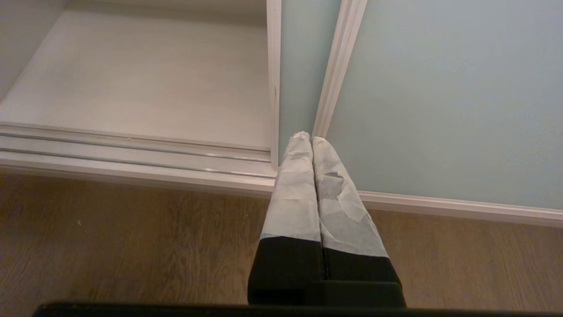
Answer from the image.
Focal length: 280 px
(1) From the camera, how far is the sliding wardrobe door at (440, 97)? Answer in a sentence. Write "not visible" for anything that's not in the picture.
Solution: From the viewpoint of this photo, the sliding wardrobe door at (440, 97) is 14.0 inches away.
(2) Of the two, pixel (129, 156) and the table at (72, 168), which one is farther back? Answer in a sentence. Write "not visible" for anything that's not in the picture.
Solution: not visible
